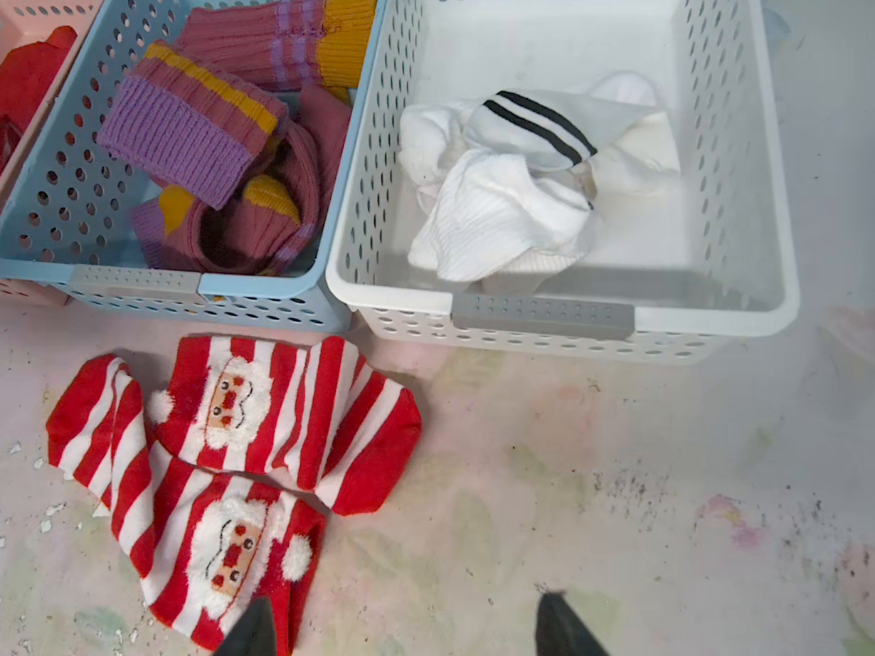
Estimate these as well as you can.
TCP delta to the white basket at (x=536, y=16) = 112mm right; 134mm up; 393mm forward.
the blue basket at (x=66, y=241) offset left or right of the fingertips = 226mm left.
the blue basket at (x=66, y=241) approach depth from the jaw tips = 258mm.
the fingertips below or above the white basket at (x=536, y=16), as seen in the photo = Below.
